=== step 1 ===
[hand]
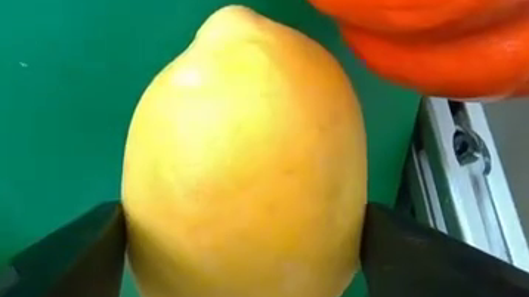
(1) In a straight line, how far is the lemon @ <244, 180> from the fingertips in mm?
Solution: About 27 millimeters.
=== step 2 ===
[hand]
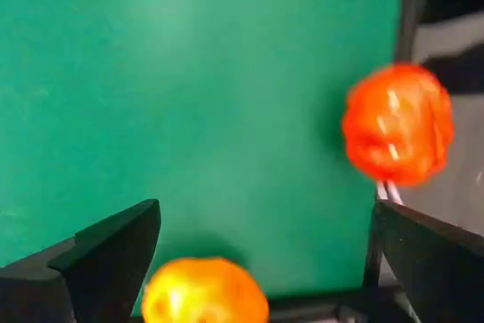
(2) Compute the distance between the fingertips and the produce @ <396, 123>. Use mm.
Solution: About 128 millimeters.
